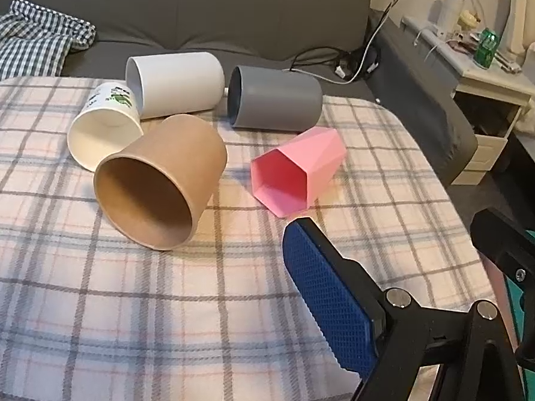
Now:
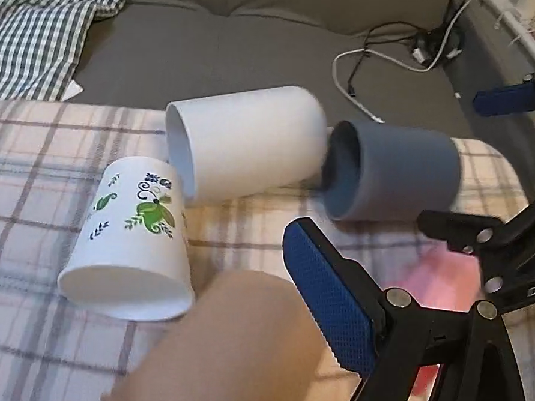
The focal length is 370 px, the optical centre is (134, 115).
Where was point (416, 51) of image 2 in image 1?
[338, 69]
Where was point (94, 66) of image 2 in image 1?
hidden
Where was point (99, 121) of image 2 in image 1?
[83, 85]
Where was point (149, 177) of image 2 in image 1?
[116, 88]
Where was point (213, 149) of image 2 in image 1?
[151, 74]
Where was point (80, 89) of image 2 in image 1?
hidden
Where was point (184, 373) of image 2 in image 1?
[137, 142]
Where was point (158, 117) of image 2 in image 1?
[121, 83]
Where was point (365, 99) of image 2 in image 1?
hidden
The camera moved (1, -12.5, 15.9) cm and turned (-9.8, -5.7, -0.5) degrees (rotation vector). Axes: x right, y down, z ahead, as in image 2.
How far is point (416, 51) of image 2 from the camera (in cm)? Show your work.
In image 1: (338, 69)
Lens distortion: too large to triangulate
Depth by eye ≈ 66.1 cm
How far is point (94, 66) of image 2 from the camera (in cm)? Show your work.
In image 1: hidden, so can't triangulate
Depth by eye ≈ 67.4 cm
